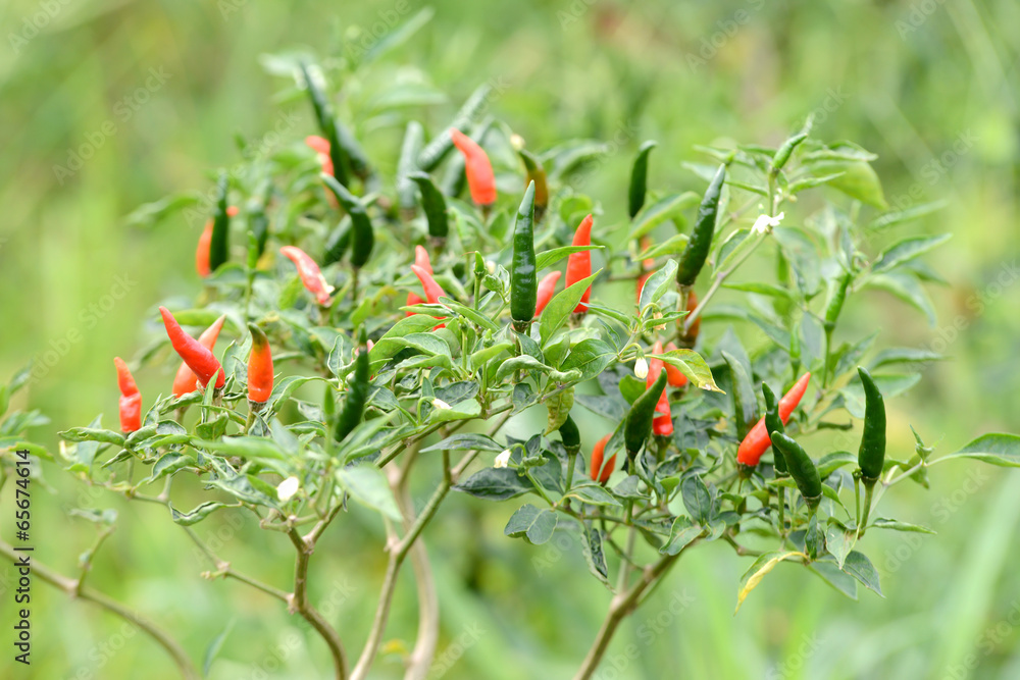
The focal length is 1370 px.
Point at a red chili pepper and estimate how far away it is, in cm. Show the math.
Location: (580, 262)
Edges: (577, 313), (585, 217)
Size in pixels = √((585 - 577)² + (313 - 217)²) = 96 px
Real size ≈ 3.5 cm
Distance = focal length · real size / size in pixels = 1370 · 3.5 / 96 = 49.9 cm
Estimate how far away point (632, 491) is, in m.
0.479
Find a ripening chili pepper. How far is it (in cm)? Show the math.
Location: (523, 265)
Edges: (521, 332), (529, 184)
Size in pixels = √((529 - 521)² + (332 - 184)²) = 148 px
Real size ≈ 4.8 cm
Distance = focal length · real size / size in pixels = 1370 · 4.8 / 148 = 44.4 cm
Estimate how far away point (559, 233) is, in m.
0.541
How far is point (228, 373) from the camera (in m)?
0.479
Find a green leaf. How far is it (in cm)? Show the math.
Location: (466, 443)
Edges: (421, 450), (505, 447)
Size in pixels = √((505 - 421)² + (450 - 447)²) = 84 px
Real size ≈ 2.8 cm
Distance = focal length · real size / size in pixels = 1370 · 2.8 / 84 = 45.7 cm
